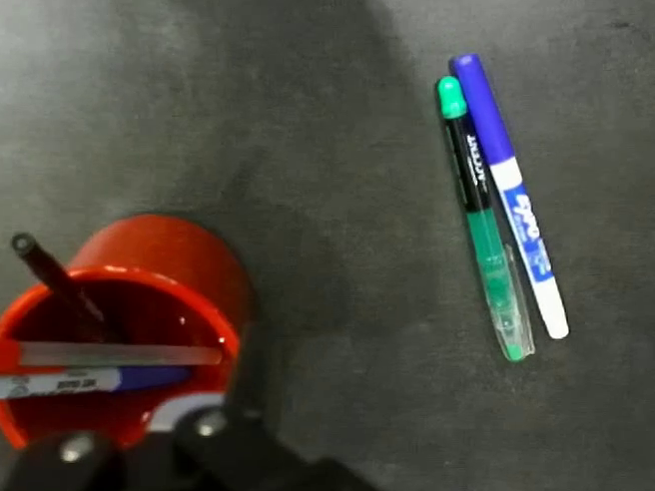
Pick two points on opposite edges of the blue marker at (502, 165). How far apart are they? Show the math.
True size ≈ 13.6 cm
Endpoints: (462, 56), (565, 336)
Size in the image = √((565 - 462)² + (336 - 56)²) = 298 px
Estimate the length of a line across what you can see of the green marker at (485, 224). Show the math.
True size ≈ 13.2 cm
Endpoints: (448, 77), (520, 359)
Size in the image = √((520 - 448)² + (359 - 77)²) = 291 px
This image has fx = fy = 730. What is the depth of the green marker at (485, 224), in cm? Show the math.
Depth = focal length × true size / size in the image = 730 × 13.2 / 291 = 33.1 cm
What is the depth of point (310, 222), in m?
0.320
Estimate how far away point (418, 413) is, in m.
0.357
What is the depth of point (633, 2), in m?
0.294
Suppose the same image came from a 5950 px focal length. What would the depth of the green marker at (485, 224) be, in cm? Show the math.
Depth = focal length × true size / size in the image = 5950 × 13.2 / 291 = 269.9 cm
